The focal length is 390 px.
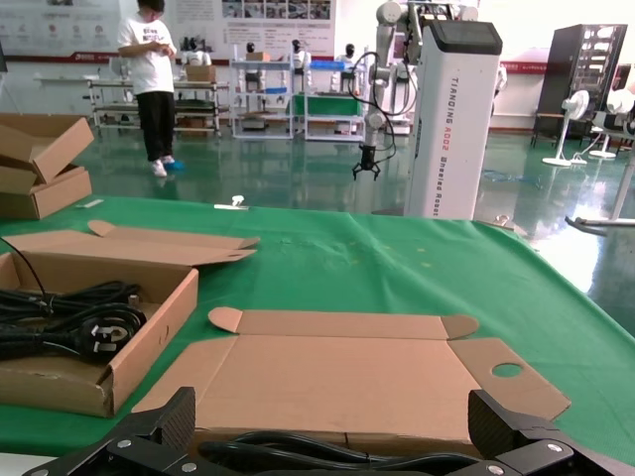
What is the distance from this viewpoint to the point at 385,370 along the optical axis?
1.225 ft

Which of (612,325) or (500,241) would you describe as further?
(500,241)

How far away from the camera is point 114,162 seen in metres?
3.697

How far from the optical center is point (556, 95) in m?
4.706

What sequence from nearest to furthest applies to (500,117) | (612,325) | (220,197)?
(612,325) → (220,197) → (500,117)

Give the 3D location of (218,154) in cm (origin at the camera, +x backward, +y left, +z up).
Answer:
(-401.6, 103.8, 88.0)

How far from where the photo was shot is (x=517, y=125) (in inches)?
205.20

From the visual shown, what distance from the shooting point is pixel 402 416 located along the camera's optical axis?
29.6 cm

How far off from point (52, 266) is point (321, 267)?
36.8 centimetres

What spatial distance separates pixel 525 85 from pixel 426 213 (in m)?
4.504

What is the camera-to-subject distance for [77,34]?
177.90 inches

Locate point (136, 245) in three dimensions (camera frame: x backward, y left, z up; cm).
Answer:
(-58.5, 27.6, -0.9)

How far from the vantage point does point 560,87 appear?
15.153ft

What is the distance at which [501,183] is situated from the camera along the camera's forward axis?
363.3cm

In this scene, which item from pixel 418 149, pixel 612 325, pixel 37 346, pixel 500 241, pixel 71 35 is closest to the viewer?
pixel 37 346

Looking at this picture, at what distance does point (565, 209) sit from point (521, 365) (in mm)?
3156

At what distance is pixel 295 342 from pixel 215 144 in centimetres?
432.4

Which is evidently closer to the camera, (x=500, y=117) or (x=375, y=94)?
(x=375, y=94)

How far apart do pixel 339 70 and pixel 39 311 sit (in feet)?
15.236

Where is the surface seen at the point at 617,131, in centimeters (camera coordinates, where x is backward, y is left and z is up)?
(-274.2, -213.0, 77.0)

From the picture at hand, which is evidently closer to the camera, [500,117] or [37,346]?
[37,346]

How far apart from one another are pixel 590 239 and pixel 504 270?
237.2cm

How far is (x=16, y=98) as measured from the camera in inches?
185.89
